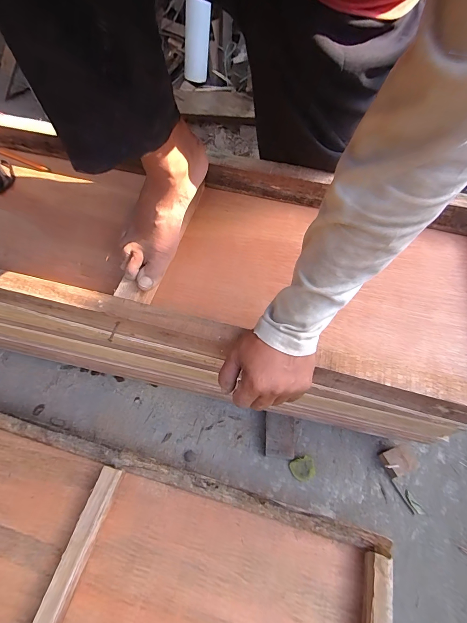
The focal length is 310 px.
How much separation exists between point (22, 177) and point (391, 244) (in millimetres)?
749

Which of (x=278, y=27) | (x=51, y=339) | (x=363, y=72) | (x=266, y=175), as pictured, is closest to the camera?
(x=278, y=27)

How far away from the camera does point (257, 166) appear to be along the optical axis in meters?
0.601

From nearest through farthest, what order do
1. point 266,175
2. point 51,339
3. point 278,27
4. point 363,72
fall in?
1. point 278,27
2. point 363,72
3. point 266,175
4. point 51,339

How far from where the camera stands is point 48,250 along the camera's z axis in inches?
22.68

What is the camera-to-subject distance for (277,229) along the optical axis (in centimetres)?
59.1

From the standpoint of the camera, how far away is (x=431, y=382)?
1.282ft

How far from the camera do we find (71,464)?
72.6cm

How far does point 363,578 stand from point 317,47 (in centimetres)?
90.4

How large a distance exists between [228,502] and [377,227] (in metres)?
0.658

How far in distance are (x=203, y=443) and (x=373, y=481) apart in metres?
0.418

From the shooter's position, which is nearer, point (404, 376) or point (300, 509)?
point (404, 376)

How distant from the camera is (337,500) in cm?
71.5

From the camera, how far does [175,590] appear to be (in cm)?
61.9

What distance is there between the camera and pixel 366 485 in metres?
0.731

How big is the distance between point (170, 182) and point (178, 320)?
190mm

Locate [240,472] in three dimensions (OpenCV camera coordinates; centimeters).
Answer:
(1.7, 39.0, 74.3)

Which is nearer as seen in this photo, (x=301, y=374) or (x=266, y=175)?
(x=301, y=374)

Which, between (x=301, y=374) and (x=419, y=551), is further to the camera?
(x=419, y=551)

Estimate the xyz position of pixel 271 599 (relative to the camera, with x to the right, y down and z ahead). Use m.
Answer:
(0.076, 0.575, 0.614)

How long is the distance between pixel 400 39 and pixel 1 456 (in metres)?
1.085

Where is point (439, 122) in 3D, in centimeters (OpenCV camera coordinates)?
(12.4, -11.3, 18.5)

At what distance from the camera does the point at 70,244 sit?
0.584m
